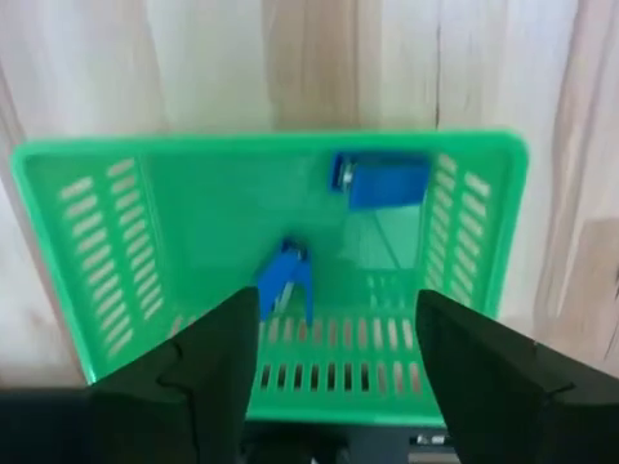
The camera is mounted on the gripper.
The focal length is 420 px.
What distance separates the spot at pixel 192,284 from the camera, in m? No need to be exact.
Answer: Around 0.20 metres.
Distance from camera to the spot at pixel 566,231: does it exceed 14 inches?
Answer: No.
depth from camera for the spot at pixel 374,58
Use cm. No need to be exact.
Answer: Roughly 16 centimetres.
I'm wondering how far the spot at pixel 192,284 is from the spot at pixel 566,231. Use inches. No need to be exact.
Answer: They're about 7 inches apart.
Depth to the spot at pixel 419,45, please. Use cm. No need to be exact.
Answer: Close to 15 centimetres.
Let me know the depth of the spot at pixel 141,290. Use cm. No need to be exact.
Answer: Depth: 19 centimetres.
